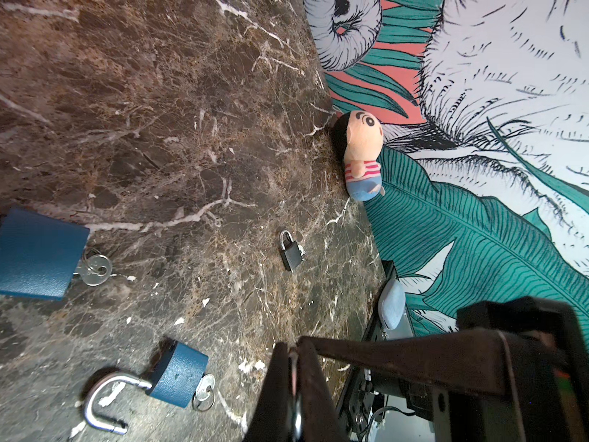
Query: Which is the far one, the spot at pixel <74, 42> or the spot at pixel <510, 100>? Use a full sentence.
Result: Of the pair the spot at pixel <74, 42> and the spot at pixel <510, 100>, the one farther out is the spot at pixel <510, 100>.
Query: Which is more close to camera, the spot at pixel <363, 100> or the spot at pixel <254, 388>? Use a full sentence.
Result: Of the two, the spot at pixel <363, 100> and the spot at pixel <254, 388>, the one nearest the camera is the spot at pixel <254, 388>.
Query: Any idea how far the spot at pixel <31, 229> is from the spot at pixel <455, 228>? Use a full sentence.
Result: Going straight from the spot at pixel <31, 229> to the spot at pixel <455, 228> covers 70.7cm.
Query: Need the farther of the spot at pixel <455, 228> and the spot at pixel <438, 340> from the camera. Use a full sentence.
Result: Between the spot at pixel <438, 340> and the spot at pixel <455, 228>, the one that lies farther from the camera is the spot at pixel <455, 228>.
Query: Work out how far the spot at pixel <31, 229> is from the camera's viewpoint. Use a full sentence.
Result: From the lens, the spot at pixel <31, 229> is about 14.4cm away.
